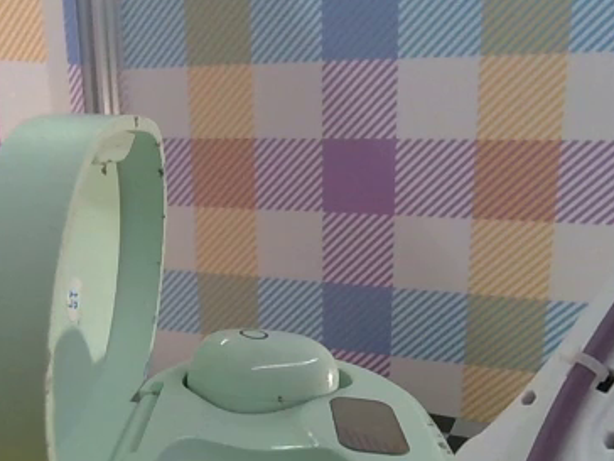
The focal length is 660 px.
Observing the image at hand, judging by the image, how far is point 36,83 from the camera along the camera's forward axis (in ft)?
2.521

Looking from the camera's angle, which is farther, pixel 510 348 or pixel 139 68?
pixel 139 68

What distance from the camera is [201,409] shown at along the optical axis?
0.078 m

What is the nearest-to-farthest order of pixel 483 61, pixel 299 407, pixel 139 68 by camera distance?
pixel 299 407, pixel 483 61, pixel 139 68

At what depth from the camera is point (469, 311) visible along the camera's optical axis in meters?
0.773

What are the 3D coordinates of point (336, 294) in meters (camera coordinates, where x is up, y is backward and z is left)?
(-0.080, -0.823, -0.036)

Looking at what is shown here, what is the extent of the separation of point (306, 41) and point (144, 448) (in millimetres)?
751

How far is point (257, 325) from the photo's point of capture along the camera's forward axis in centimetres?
86.7

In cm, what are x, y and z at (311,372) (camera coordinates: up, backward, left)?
(-1.8, -8.5, -0.1)

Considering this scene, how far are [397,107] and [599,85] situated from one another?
208 mm

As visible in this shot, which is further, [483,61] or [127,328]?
[483,61]

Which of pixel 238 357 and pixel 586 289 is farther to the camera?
pixel 586 289

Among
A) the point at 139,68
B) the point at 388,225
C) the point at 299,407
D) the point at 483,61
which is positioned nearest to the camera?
the point at 299,407

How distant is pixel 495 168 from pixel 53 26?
539 mm

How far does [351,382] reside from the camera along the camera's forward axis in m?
0.092

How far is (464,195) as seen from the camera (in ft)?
2.472

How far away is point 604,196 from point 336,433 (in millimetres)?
706

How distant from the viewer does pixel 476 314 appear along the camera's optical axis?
0.771m

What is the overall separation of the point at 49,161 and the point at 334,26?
741mm

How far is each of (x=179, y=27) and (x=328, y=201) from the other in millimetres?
282

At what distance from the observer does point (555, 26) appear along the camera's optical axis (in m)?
0.697

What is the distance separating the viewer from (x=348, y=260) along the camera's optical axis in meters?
0.810

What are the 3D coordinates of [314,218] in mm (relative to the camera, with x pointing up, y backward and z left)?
(14, -815, -9)
